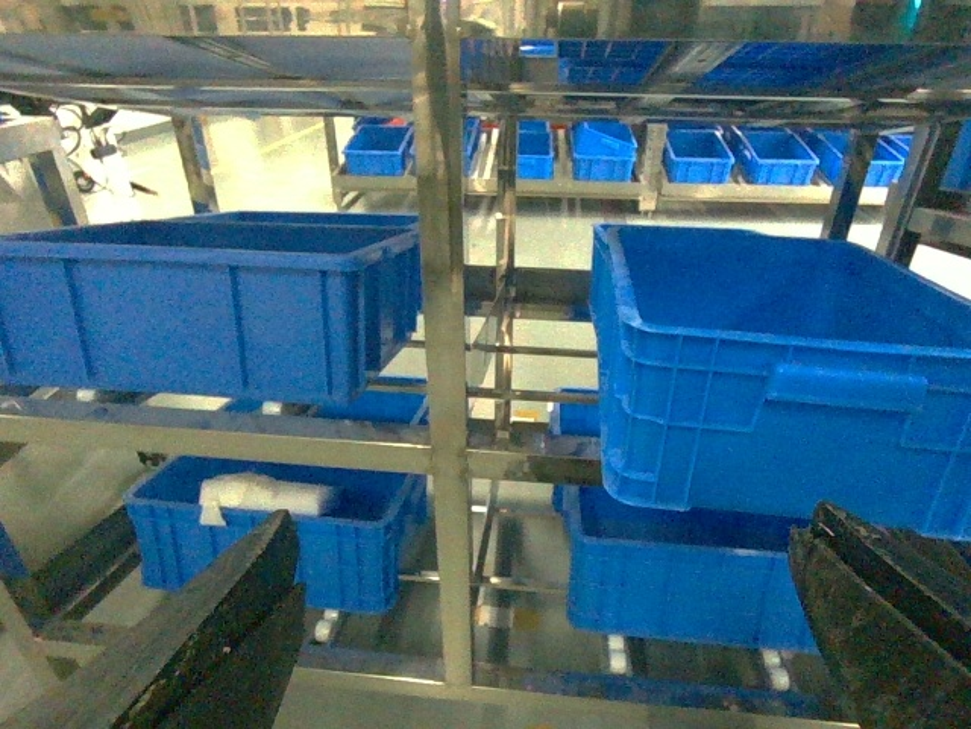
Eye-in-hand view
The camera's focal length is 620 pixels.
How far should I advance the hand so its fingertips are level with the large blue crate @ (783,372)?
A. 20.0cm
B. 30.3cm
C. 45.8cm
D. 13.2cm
B. 30.3cm
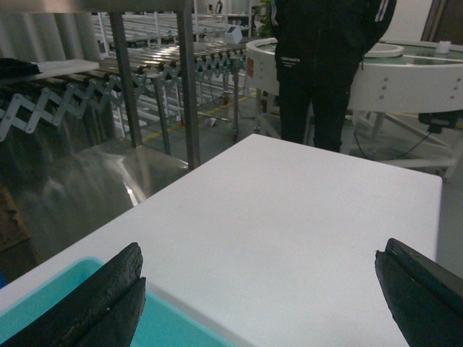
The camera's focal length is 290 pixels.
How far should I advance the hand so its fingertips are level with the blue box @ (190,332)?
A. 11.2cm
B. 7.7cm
B. 7.7cm
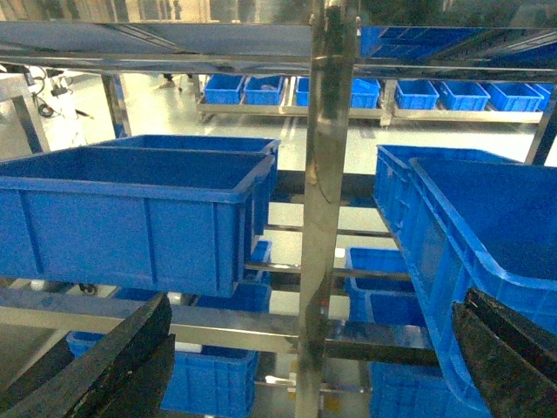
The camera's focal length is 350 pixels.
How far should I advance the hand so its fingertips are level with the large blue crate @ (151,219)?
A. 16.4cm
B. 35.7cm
B. 35.7cm
